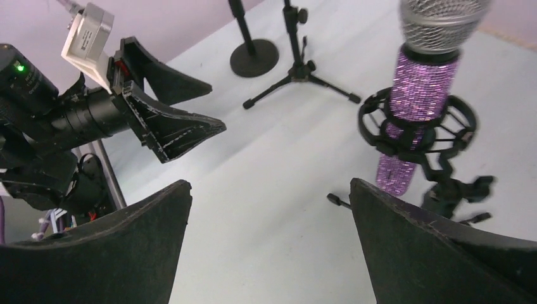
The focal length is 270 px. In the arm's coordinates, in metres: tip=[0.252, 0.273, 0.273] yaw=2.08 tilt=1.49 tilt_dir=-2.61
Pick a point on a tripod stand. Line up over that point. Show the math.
Tripod stand: pixel (295, 16)
Going straight down, the gripper lands at: (315, 274)
Gap right in the image ≈ 0.014 m (measured parallel to the ground, though from here the point appears left of the landing spot)
Gap up in the image ≈ 0.327 m
Image right, in the arm's axes = (cos(yaw), sin(yaw)) = (cos(2.08), sin(2.08)) = (-0.487, 0.873)
Image up, in the arm's axes = (-sin(yaw), cos(yaw)) = (-0.873, -0.487)
Move = gap right * image right + gap up * image up = 0.014 * (-0.487, 0.873) + 0.327 * (-0.873, -0.487) = (-0.292, -0.147) m
Goal = tip + move = (0.252, 0.273) + (-0.292, -0.147) = (-0.040, 0.126) m
Length of the move = sqrt((-0.292)^2 + (-0.147)^2) = 0.327 m
Lined up already (within 0.02 m)? 0.327 >= 0.02, so no
